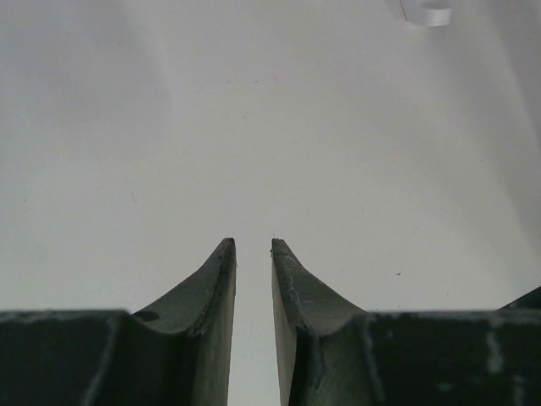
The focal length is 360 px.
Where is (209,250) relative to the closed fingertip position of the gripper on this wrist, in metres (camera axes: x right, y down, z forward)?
(-0.038, 0.017, 0.114)

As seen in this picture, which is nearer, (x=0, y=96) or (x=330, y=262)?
(x=0, y=96)

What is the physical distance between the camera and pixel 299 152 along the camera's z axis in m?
0.300

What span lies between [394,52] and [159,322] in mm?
355

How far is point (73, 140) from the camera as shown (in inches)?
9.48

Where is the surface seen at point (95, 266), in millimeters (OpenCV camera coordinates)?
(-116, 42, 235)

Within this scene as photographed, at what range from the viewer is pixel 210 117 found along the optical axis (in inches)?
10.92

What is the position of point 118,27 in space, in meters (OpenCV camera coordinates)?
(-0.112, -0.129, 0.262)

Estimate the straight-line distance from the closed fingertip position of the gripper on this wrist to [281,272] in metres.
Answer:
0.045

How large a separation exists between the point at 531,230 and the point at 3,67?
484 mm

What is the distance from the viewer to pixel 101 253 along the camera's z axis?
237 millimetres

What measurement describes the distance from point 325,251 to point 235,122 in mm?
126

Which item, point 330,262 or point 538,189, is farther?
point 538,189

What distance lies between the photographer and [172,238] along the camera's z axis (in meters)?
0.255

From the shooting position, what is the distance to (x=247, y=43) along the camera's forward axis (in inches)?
11.69

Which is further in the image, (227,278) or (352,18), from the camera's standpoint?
(352,18)

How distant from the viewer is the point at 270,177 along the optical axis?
0.288 meters

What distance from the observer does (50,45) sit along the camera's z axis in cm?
24.4

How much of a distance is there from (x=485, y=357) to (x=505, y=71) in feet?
1.529

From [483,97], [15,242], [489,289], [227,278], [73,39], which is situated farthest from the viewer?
[483,97]

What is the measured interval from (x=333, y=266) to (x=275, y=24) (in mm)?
209

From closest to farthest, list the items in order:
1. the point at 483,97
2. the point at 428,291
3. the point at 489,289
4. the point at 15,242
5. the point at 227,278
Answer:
the point at 227,278 < the point at 15,242 < the point at 428,291 < the point at 489,289 < the point at 483,97

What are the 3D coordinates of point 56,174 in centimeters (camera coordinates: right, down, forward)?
(-14.2, -1.9, 23.4)

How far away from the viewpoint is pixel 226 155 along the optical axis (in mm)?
277

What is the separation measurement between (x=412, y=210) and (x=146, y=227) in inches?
9.03

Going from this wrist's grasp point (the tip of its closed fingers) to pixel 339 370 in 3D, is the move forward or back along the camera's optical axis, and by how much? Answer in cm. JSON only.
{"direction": "back", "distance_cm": 10.7}

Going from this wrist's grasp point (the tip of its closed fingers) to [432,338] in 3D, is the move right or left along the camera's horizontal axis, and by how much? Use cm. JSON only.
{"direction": "right", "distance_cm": 2.2}
